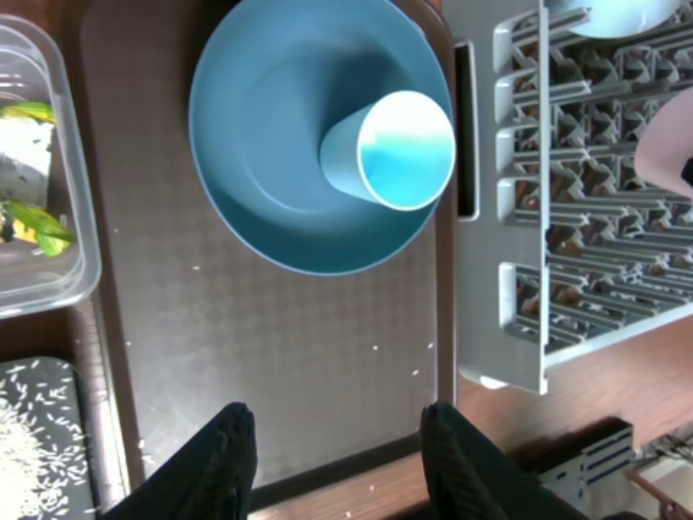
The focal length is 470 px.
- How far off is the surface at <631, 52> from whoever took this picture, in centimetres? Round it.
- 50 centimetres
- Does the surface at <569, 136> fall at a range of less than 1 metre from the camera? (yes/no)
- Yes
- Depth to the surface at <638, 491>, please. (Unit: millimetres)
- 2036 millimetres
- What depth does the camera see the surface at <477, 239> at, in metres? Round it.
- 0.42 metres
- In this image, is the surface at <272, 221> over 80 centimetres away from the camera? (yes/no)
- No
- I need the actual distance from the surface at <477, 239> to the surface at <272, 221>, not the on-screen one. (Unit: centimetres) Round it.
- 18 centimetres
